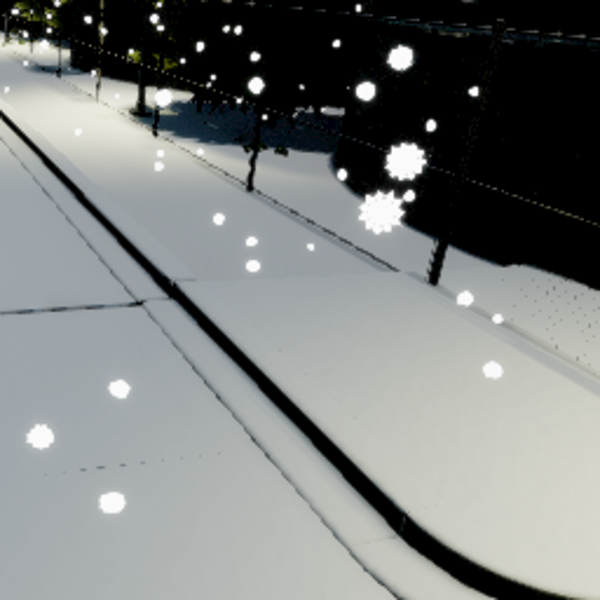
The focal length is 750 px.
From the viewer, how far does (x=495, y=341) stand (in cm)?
848

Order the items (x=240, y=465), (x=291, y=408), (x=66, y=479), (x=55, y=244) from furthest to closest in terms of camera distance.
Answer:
1. (x=55, y=244)
2. (x=291, y=408)
3. (x=240, y=465)
4. (x=66, y=479)

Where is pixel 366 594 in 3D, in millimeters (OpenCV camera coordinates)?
(377, 1853, 4828)

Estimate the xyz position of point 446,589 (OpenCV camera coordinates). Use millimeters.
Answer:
(858, 1820, 4928)

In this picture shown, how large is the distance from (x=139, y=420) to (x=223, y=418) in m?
0.75

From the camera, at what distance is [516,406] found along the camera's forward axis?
711cm

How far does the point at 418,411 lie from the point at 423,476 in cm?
103

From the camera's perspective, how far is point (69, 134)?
1747 cm

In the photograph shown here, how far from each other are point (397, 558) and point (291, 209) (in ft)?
27.0

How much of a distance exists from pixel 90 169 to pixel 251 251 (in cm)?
566

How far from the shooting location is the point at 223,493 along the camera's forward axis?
5.48 m

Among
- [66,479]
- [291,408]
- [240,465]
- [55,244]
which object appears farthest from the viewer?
[55,244]

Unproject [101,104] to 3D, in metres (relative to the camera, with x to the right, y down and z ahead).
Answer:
(-5.94, -5.78, 21.82)

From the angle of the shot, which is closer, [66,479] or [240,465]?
[66,479]

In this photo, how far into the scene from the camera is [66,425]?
19.3 feet

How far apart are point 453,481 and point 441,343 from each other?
8.51ft

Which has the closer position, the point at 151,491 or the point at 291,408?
the point at 151,491

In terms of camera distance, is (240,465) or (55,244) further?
(55,244)

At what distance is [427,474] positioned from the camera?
227 inches

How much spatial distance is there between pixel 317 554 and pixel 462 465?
1.47 meters

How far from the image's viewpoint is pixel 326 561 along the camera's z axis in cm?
503

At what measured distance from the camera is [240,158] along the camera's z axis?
16683mm

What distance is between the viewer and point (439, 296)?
956cm
